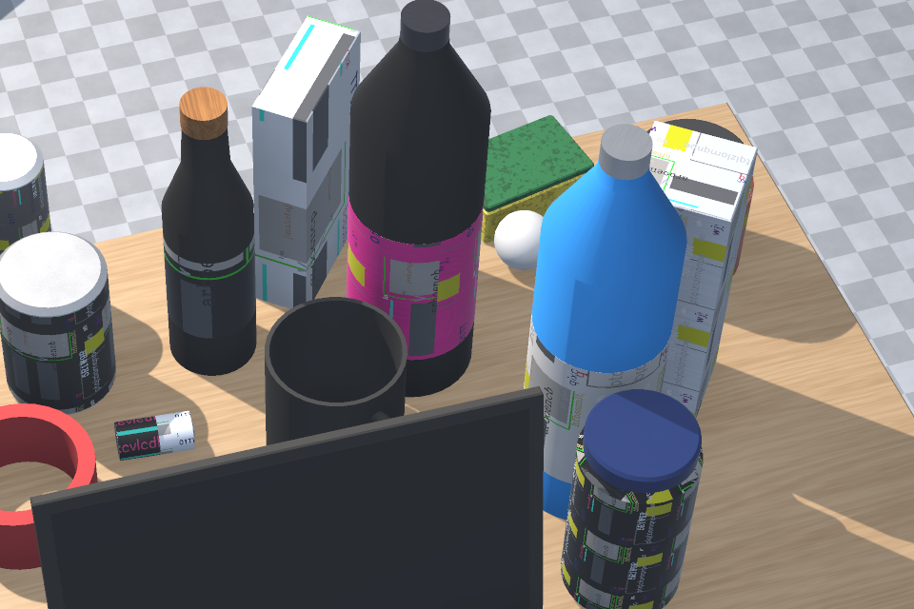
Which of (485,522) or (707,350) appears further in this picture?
(707,350)

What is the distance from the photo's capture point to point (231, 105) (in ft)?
9.63

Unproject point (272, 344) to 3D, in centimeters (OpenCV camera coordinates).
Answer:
(-11.8, 2.6, 159.5)

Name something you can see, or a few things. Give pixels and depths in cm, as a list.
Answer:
- can (56, 322): 160.2 cm

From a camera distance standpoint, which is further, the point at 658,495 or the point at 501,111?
the point at 501,111

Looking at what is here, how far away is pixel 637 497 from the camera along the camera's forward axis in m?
1.49

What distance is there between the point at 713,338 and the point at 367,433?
0.31 meters

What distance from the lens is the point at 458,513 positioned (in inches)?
58.96

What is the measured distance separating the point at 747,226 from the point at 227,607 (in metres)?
0.54

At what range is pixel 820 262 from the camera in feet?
5.92

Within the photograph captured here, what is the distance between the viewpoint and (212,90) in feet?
5.12

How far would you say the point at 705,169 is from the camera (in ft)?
5.12

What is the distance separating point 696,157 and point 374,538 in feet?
1.04

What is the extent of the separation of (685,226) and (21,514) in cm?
45.4

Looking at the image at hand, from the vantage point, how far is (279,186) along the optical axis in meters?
1.66

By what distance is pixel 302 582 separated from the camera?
4.891ft

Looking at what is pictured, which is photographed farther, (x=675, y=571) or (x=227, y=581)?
(x=675, y=571)

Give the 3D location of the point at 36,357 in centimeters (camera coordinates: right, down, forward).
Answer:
(-27.5, 3.5, 162.9)
